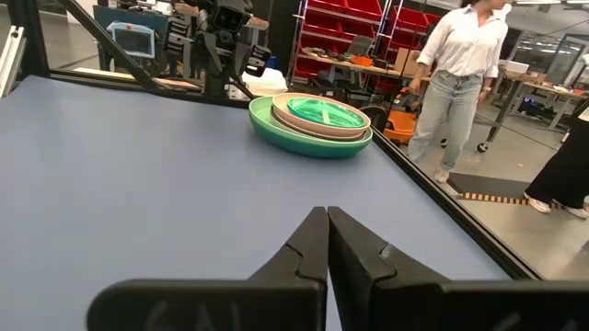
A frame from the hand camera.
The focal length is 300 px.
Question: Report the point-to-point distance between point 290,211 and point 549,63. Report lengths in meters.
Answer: 5.82 metres

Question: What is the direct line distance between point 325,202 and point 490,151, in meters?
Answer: 4.00 metres

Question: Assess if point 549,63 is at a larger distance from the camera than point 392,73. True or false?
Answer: true

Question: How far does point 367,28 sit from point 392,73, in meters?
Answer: 1.18 metres

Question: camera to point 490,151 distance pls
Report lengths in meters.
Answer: 3.63 metres

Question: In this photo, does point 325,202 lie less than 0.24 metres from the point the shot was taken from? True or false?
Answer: false

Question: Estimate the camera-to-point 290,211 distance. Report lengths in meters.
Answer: 0.37 metres

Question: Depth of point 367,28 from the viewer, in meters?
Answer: 3.72 metres

